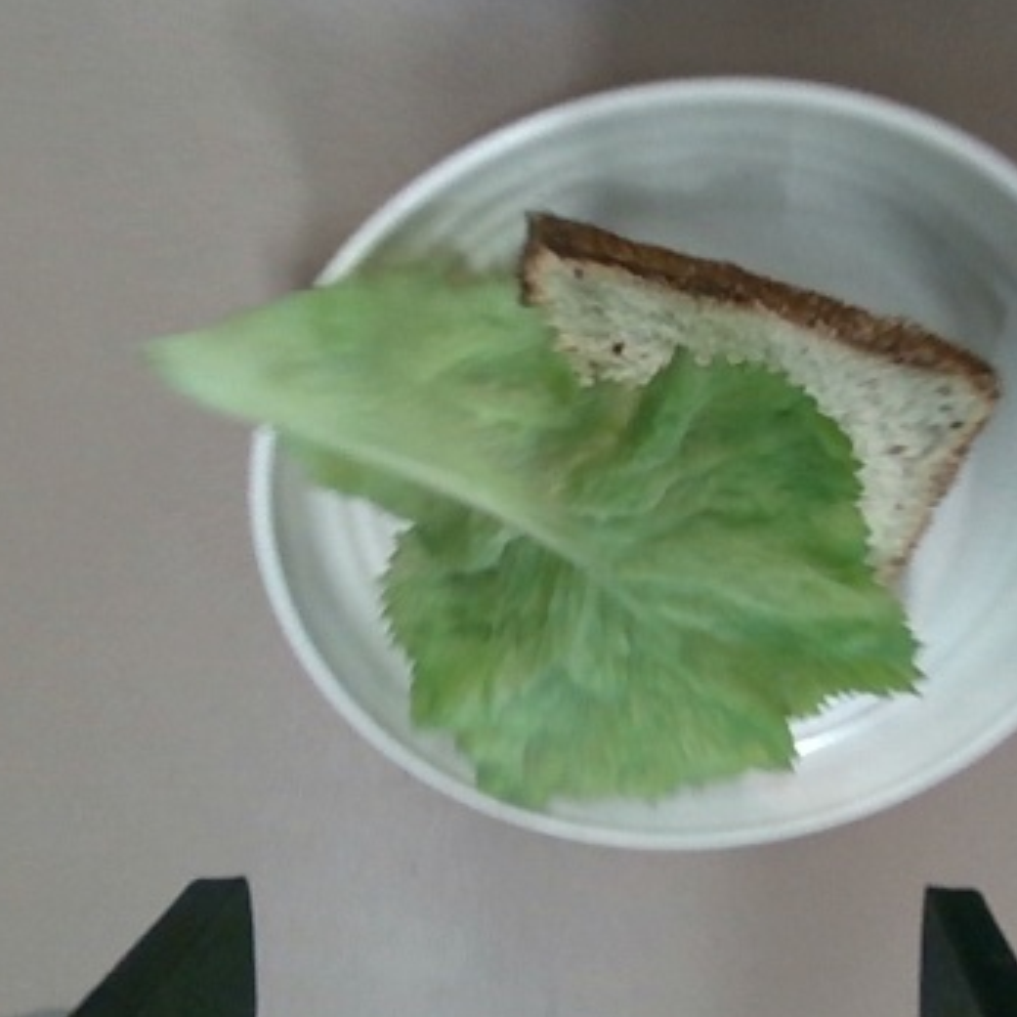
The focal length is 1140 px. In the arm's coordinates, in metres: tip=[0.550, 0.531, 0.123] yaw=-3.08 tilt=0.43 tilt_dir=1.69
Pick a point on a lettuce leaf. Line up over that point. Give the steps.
Lettuce leaf: pixel (628, 581)
Going straight down, the gripper lands at: (602, 604)
Gap right in the image ≈ 0.005 m
Gap up in the image ≈ 0.007 m
Image right, in the arm's axes = (cos(yaw), sin(yaw)) = (cos(-3.08), sin(-3.08)) = (-0.998, -0.062)
Image up, in the arm's axes = (-sin(yaw), cos(yaw)) = (0.062, -0.998)
Move = gap right · image right + gap up · image up = 0.005 · (-0.998, -0.062) + 0.007 · (0.062, -0.998) = (-0.005, -0.007) m
Target = tip + move = (0.550, 0.531) + (-0.005, -0.007) = (0.545, 0.524) m
Length of the move = √((-0.005)² + (-0.007)²) = 0.009 m
Lined up to begin with (within 0.02 m)? 0.009 < 0.02, so yes
